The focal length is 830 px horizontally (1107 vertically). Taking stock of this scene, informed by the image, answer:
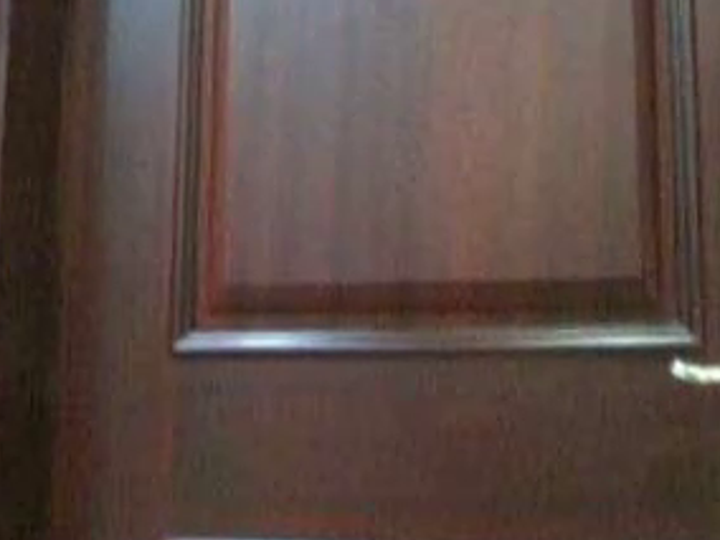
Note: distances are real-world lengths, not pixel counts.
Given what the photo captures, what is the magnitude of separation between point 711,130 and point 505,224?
0.166 meters

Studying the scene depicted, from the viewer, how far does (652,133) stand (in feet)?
2.236

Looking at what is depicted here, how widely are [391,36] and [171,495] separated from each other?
14.01 inches

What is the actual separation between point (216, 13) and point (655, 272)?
1.362ft

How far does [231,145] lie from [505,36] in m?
0.247

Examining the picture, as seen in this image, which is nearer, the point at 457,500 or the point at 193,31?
the point at 457,500

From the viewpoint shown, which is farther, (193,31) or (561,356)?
(193,31)

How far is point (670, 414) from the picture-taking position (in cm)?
65.1

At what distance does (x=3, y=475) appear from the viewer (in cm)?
65.4

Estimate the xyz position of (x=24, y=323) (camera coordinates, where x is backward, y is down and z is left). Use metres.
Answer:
(-0.690, 0.034, 0.287)

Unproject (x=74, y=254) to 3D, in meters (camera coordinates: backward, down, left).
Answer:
(-0.754, -0.010, 0.265)

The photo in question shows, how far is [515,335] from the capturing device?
68.0 centimetres

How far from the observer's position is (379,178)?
717mm

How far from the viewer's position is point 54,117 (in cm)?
75.3

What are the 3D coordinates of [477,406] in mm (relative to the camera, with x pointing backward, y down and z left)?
(-677, 84, -94)

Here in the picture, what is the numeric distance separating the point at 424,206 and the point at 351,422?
0.490 ft

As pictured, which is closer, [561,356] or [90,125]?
[561,356]

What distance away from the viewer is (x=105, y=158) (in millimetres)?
762

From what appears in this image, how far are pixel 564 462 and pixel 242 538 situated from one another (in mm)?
269

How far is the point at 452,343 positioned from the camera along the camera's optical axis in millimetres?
687

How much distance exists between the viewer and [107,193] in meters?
0.757
